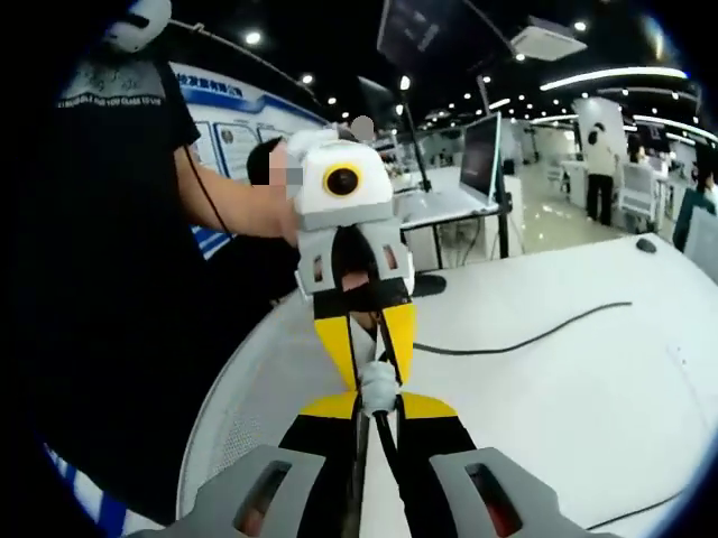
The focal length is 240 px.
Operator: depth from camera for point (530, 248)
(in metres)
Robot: 2.110 metres
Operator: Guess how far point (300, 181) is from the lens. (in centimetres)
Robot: 15.3 centimetres
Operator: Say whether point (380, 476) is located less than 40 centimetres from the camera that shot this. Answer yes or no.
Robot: yes
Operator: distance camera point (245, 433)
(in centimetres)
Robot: 19.1 centimetres
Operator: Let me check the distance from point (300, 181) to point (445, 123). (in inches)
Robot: 222.3 inches
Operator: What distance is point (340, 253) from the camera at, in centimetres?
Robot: 18.8 centimetres
